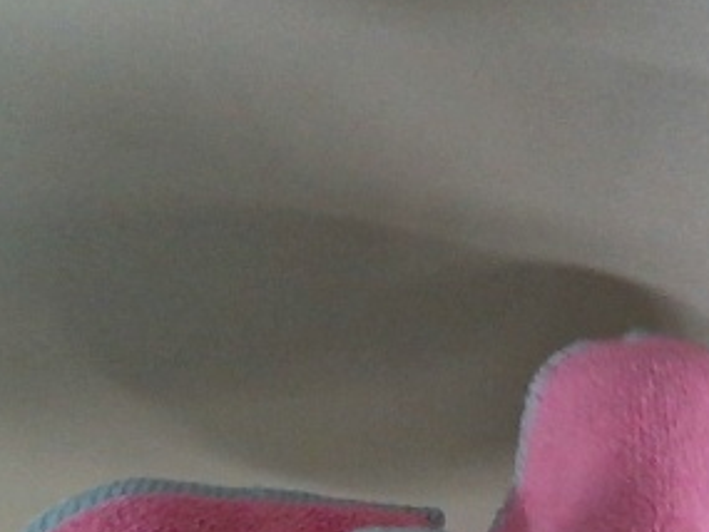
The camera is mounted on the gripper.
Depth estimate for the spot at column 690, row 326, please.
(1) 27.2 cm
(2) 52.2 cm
1
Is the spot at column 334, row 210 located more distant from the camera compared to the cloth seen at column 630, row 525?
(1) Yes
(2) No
1
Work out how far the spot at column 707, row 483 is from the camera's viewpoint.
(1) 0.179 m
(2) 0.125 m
1
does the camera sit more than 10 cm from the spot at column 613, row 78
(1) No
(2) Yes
2
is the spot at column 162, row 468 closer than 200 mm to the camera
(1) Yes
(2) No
2
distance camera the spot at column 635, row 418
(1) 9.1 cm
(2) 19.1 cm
2
